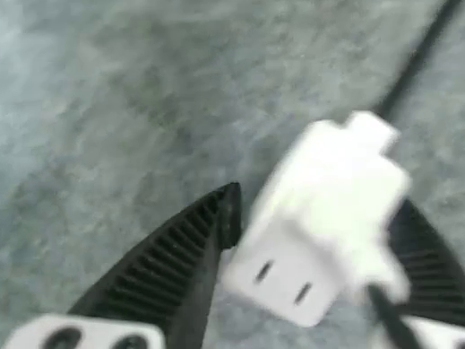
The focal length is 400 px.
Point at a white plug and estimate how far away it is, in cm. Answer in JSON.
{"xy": [313, 245], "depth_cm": 10.0}
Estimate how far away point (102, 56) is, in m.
0.117
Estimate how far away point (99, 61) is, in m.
0.117
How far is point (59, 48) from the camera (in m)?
0.117
